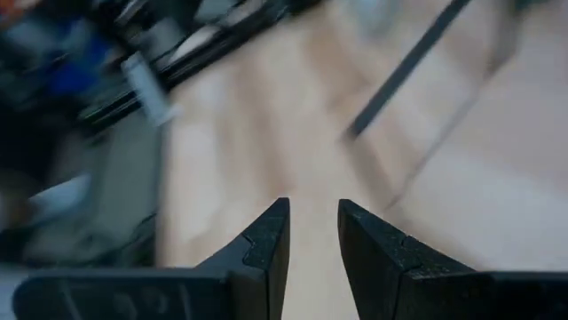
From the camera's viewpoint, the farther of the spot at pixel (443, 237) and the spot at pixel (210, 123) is the spot at pixel (210, 123).
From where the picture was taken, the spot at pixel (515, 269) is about 215 millimetres away.
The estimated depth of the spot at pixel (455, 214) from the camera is 273 millimetres.
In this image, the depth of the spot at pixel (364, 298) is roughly 78 millimetres.
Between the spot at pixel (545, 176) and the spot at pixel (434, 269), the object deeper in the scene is the spot at pixel (545, 176).
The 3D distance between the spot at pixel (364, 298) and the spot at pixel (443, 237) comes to 233 millimetres.
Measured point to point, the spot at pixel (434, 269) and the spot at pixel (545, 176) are 256 millimetres apart.
